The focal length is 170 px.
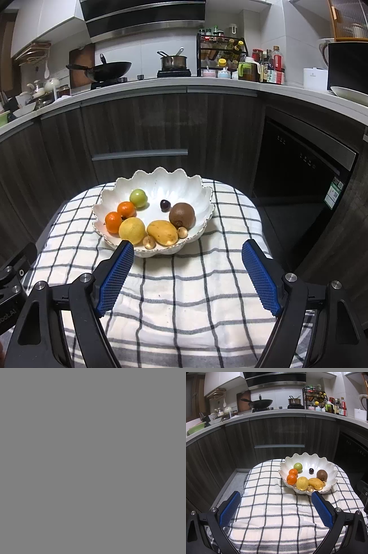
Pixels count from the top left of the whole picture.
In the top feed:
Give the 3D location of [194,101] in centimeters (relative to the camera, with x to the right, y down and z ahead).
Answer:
(4.8, -41.3, 80.7)

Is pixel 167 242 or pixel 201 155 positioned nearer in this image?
pixel 167 242

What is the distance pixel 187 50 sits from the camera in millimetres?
1084

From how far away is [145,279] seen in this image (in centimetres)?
29.4

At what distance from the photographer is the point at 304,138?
48.4 centimetres

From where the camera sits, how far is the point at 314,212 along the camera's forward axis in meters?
0.442

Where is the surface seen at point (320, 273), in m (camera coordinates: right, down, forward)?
(0.425, 0.269, 0.361)

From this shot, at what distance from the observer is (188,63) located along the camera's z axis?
3.748 ft

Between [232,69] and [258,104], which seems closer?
[258,104]

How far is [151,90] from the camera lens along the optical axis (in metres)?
0.776

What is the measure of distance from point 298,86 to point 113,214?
42.21 inches

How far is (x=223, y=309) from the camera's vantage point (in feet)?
0.774

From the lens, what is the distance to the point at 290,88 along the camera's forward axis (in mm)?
469

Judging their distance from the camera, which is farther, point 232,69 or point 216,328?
point 232,69

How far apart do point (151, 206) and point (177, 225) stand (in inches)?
4.79

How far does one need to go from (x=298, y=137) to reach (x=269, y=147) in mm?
267

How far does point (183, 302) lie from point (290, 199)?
1.885ft

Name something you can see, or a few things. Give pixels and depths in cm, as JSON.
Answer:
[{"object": "dishwasher", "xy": [298, 170], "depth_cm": 53.7}, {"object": "dark grape", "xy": [165, 204], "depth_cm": 44.0}, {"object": "green fruit", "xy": [138, 198], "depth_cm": 44.1}, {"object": "checked cloth", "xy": [185, 283], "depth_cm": 28.6}, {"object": "lemon", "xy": [131, 230], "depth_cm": 33.5}, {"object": "mango", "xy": [163, 233], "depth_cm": 34.4}]
